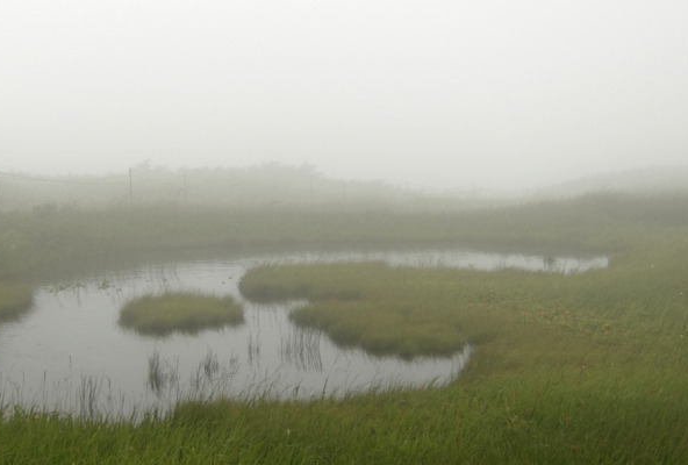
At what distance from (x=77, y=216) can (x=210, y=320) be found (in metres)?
12.0

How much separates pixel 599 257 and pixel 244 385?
53.5ft

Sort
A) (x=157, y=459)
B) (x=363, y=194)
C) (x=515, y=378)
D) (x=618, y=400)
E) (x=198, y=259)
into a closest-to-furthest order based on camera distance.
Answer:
(x=157, y=459) < (x=618, y=400) < (x=515, y=378) < (x=198, y=259) < (x=363, y=194)

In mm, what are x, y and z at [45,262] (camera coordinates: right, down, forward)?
(-8824, 891, 18221)

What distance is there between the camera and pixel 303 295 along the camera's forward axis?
50.1ft

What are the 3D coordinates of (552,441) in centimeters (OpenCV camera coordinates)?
(212, 213, 637)

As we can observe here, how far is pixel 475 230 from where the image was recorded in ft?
84.6

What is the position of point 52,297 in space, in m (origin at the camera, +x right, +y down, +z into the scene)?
(-7.00, 1.56, 14.76)

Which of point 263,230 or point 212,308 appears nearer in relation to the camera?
point 212,308

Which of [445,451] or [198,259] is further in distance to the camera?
[198,259]

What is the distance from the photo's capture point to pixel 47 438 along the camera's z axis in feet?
19.4

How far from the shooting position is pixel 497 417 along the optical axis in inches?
281

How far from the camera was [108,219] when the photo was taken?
74.8 ft

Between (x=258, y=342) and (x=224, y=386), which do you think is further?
(x=258, y=342)

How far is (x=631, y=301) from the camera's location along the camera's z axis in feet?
43.7

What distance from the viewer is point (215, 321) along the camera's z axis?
1289cm

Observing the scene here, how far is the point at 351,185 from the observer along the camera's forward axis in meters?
50.0

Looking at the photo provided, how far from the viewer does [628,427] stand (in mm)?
6705

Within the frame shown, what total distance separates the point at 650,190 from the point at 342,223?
22.8 metres

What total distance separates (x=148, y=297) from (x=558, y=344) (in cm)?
896

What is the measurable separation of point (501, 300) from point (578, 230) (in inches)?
513

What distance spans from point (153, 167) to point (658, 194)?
39.2 m

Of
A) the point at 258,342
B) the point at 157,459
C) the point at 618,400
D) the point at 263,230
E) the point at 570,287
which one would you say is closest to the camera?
the point at 157,459
